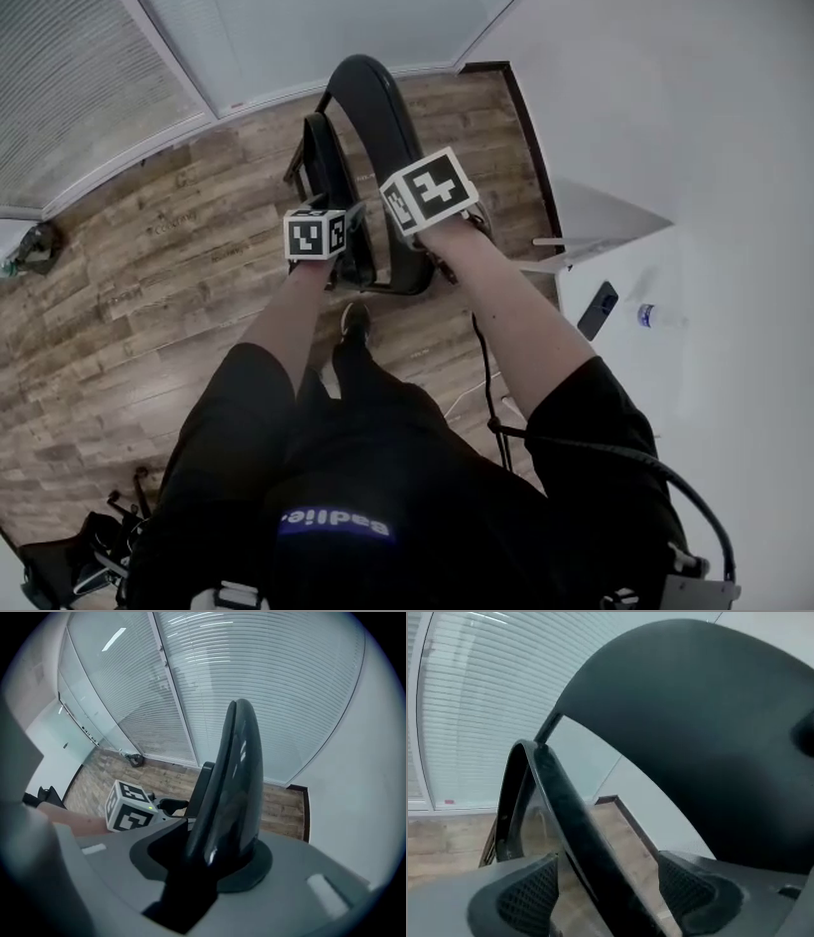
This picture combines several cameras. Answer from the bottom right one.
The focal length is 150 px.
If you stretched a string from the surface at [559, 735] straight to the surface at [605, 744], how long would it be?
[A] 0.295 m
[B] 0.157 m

[A]

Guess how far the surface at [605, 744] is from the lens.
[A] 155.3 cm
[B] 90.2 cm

[B]

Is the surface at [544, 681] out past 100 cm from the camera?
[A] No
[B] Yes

[A]

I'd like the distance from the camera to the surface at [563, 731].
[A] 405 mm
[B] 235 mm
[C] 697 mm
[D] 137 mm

[C]

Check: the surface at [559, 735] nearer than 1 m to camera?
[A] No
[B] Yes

[B]

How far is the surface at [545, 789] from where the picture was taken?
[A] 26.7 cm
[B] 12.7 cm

[B]

